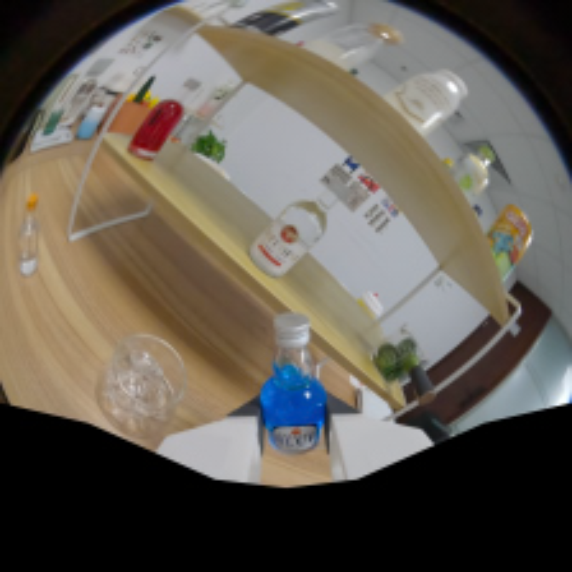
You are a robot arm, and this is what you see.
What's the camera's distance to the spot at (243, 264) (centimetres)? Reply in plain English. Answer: The depth of the spot at (243, 264) is 17.1 cm.
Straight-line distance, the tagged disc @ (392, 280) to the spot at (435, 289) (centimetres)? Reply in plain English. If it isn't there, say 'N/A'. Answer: N/A
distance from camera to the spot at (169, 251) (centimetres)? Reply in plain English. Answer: The z-distance from the camera to the spot at (169, 251) is 35.9 cm.
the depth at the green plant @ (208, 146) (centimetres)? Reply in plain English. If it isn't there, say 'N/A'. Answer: The z-distance from the camera to the green plant @ (208, 146) is 109.8 cm.
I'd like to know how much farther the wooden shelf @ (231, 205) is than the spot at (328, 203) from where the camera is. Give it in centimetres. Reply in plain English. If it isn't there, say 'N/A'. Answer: Along the optical axis, the wooden shelf @ (231, 205) is offset behind the spot at (328, 203) by 7.7 cm.
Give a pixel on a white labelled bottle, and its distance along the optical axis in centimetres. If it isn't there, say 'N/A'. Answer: (292, 238), 16.9 cm
